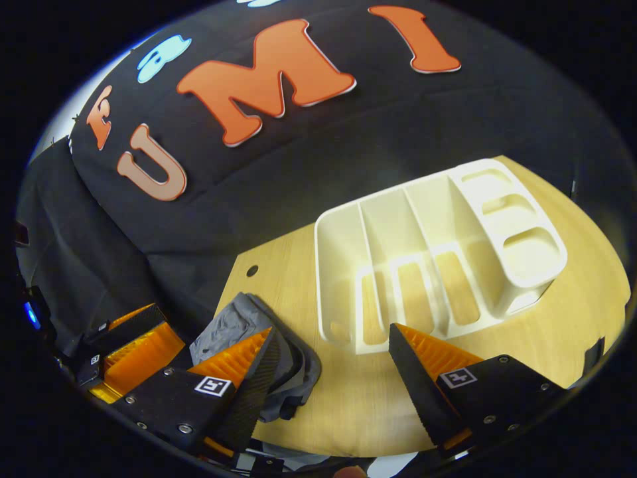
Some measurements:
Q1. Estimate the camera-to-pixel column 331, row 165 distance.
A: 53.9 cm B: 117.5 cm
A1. A

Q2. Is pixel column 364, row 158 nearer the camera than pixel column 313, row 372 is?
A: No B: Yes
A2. A

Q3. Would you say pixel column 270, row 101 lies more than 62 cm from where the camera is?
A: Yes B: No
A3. B

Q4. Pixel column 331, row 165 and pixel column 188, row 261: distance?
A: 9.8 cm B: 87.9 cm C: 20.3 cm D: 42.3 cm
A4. B

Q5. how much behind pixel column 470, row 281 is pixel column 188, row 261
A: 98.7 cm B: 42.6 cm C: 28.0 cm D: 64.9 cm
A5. D

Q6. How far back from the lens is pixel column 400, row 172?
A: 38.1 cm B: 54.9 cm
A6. B

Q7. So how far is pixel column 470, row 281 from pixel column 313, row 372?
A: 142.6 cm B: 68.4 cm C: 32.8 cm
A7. C

